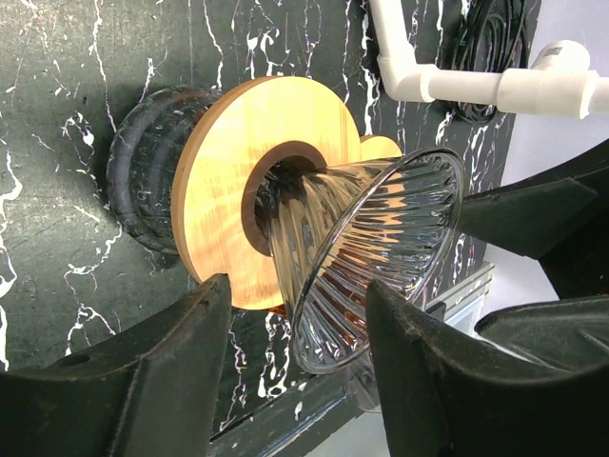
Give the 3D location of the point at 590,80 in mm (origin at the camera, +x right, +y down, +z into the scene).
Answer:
(220, -114, 315)

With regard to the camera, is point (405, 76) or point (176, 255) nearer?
point (176, 255)

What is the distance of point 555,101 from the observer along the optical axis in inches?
12.96

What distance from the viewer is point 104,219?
0.834 ft

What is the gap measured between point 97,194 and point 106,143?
1.24 inches

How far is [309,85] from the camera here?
198 mm

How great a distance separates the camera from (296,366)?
44.6 cm

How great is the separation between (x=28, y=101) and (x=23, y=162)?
0.032m

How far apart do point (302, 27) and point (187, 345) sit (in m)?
0.291

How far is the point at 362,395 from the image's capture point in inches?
22.23

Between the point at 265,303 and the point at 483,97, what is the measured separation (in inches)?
10.70

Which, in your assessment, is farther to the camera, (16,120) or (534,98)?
(534,98)

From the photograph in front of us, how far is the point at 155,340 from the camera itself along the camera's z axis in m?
0.086

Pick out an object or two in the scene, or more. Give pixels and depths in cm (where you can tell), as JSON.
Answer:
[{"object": "wooden collar", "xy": [231, 182], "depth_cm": 18.2}, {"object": "ribbed glass cone", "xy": [364, 258]}]

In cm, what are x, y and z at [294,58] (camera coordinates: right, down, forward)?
(-0.8, -13.3, 32.2)

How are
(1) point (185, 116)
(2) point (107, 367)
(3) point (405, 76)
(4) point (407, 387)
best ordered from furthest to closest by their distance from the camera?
(3) point (405, 76) → (1) point (185, 116) → (4) point (407, 387) → (2) point (107, 367)

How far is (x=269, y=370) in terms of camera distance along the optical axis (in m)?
0.416

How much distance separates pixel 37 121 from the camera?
8.45 inches
